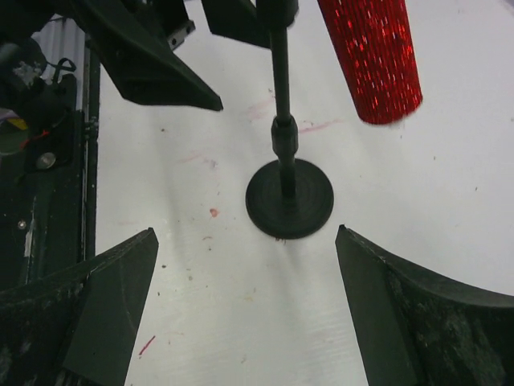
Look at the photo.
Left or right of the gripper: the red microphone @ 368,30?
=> Right.
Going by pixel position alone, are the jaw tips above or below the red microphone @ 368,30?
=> Below.
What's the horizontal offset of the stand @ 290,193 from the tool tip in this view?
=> Right 4.5 cm.
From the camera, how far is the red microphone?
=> 15.6 cm.
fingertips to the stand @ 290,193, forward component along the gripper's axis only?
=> 16.4 cm.
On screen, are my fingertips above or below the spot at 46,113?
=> Below.
